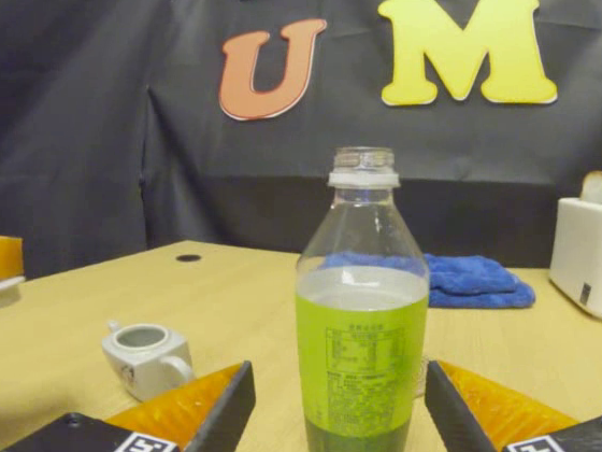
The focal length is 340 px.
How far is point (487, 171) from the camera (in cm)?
61.0
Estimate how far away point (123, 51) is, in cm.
83.0
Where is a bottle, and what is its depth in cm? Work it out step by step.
Position in the image: (359, 269)
Edge pixels: (297, 314), (426, 314)
Apparent size = 426 − 297 = 129 px
Real size ≈ 5.3 cm
Distance from the camera = focal length × real size ÷ apparent size = 340 × 5.3 ÷ 129 = 14.0 cm
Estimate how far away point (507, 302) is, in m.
0.43
